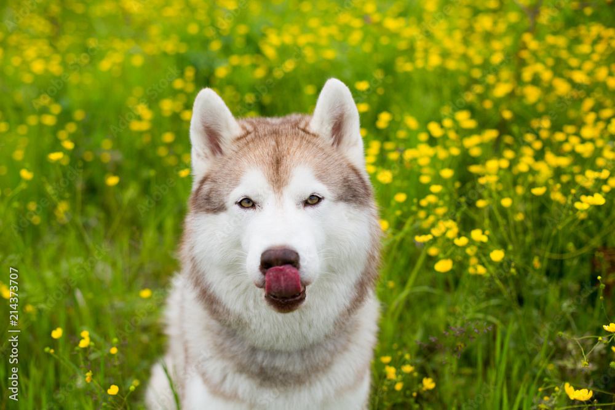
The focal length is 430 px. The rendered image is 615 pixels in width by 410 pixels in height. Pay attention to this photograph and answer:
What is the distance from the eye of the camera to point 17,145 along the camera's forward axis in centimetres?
466

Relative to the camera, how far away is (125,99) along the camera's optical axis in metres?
5.40

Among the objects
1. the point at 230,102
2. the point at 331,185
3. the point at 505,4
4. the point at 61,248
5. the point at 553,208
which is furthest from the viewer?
the point at 505,4

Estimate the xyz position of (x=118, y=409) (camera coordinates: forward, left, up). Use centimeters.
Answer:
(231, 102, -110)

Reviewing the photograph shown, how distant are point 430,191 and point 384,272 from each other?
3.12 ft

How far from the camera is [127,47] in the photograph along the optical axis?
663 cm

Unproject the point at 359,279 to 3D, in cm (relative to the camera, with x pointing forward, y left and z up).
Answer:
(237, -29, -41)

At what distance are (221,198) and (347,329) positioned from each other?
1033 millimetres

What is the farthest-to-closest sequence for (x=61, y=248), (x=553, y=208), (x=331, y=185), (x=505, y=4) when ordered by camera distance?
(x=505, y=4)
(x=61, y=248)
(x=553, y=208)
(x=331, y=185)

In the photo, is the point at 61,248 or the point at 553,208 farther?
the point at 61,248

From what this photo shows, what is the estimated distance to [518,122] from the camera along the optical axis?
4.68 meters

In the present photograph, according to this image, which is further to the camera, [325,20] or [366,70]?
[325,20]

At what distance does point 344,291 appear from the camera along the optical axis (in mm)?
2342

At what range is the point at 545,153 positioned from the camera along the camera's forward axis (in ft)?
13.3

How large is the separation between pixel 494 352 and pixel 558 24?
479 centimetres

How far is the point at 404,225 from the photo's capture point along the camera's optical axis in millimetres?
3527

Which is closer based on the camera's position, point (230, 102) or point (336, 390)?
point (336, 390)

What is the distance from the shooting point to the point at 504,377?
8.34ft

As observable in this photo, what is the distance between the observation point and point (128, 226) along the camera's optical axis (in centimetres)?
440

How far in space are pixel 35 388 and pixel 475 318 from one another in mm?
2922

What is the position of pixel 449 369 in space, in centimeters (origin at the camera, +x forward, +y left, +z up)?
(259, -86, -99)

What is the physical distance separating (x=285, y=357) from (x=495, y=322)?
1.50 meters

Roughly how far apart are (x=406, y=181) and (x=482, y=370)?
1.54 m
